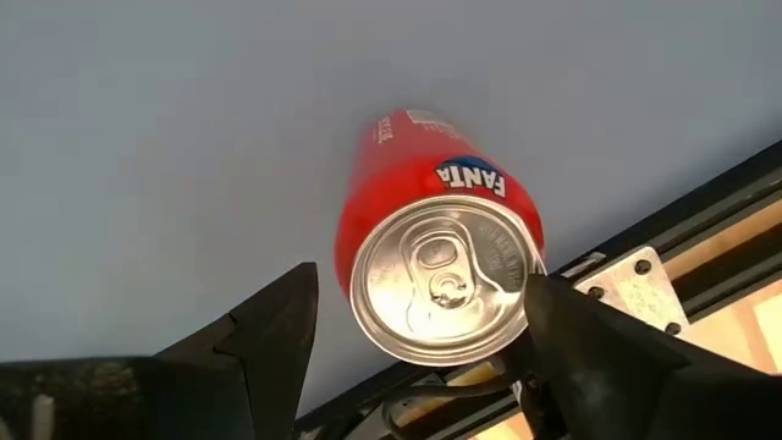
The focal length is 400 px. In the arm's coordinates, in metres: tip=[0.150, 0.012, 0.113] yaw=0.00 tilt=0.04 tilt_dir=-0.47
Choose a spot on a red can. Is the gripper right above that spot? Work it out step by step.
Red can: at (434, 264)
Where the gripper would land: (433, 286)
Gap right in the image ≈ 0.000 m
Gap up in the image ≈ 0.007 m
Image right, in the arm's axes = (cos(yaw), sin(yaw)) = (cos(0.00), sin(0.00)) = (1.000, 0.000)
Image up, in the arm's axes = (-sin(yaw), cos(yaw)) = (0.000, 1.000)
Move = gap right · image right + gap up · image up = 0.000 · (1.000, 0.000) + 0.007 · (0.000, 1.000) = (0.000, 0.007) m
Target = tip + move = (0.150, 0.012) + (0.000, 0.007) = (0.150, 0.019) m
Length of the move = √(0.000² + 0.007²) = 0.007 m
Lined up (within 0.02 m)? 0.007 < 0.02, so yes
